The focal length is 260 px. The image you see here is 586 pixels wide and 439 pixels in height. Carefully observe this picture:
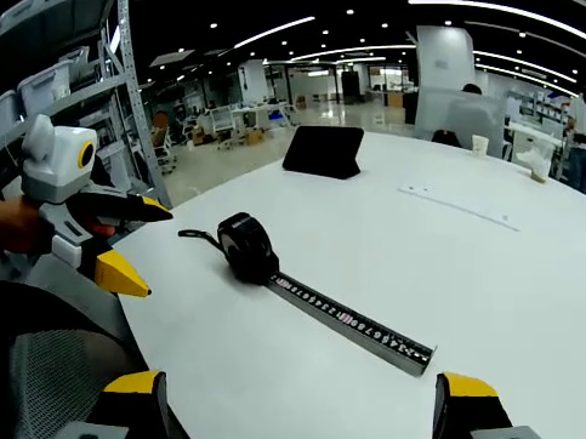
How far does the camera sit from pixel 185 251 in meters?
0.438

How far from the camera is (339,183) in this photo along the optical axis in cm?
59.6

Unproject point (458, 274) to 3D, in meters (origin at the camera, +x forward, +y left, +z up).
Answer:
(0.295, -0.227, -0.071)

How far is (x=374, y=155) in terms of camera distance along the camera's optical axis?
0.766 metres

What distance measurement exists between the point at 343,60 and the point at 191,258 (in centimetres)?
589.2

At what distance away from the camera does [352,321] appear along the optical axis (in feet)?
0.846

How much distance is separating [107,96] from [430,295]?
4.921ft

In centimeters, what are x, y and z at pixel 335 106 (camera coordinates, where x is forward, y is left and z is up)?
(492.9, -85.1, 237.5)

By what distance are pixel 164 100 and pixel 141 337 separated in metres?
6.098

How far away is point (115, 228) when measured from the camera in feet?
0.819

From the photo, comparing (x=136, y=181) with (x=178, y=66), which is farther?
(x=178, y=66)

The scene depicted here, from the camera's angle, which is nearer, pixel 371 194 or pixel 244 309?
pixel 244 309

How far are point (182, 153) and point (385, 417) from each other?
5073 millimetres

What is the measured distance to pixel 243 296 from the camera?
32.2 centimetres

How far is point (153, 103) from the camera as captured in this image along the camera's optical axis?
479.0 cm

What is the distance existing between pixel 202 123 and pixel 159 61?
1840mm

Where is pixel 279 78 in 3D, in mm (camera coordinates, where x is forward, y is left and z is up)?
(5124, 318, 3171)

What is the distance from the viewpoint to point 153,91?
185.75 inches

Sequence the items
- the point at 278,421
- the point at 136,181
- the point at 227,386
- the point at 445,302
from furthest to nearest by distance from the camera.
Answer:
the point at 136,181 > the point at 445,302 > the point at 227,386 > the point at 278,421

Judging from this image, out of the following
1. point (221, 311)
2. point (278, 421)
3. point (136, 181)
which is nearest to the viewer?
point (278, 421)

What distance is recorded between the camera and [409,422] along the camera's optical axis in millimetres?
152

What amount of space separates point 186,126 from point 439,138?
5157mm
